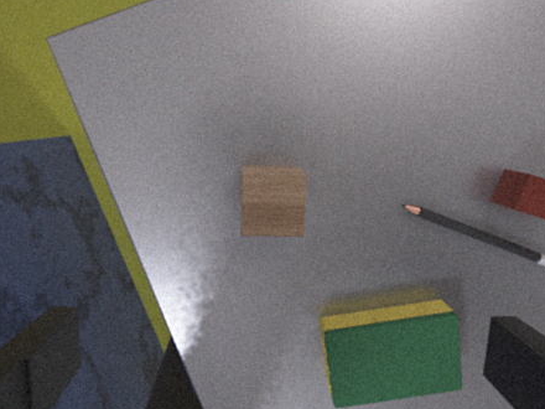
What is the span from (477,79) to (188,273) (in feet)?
0.823

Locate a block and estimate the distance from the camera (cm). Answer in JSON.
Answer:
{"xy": [273, 201], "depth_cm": 25.0}

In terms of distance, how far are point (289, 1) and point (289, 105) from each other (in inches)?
2.68

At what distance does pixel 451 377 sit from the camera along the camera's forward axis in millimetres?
304

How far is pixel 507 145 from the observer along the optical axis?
0.294 metres

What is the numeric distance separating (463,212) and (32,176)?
817 mm

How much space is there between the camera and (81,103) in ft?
0.880

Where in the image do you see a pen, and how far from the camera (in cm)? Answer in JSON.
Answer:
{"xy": [481, 236], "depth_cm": 30.0}

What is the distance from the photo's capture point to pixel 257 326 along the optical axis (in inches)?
12.35

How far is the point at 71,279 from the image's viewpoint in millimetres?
824

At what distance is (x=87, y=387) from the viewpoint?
76.5 cm

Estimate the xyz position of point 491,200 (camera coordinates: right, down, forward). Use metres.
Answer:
(0.161, -0.004, 0.300)

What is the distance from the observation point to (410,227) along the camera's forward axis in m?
0.303

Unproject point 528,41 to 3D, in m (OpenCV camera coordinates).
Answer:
(0.176, -0.113, 0.278)

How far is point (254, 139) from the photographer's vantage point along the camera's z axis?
0.281 metres

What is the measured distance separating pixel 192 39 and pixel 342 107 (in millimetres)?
113

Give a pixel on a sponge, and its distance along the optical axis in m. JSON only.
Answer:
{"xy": [392, 353], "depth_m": 0.297}
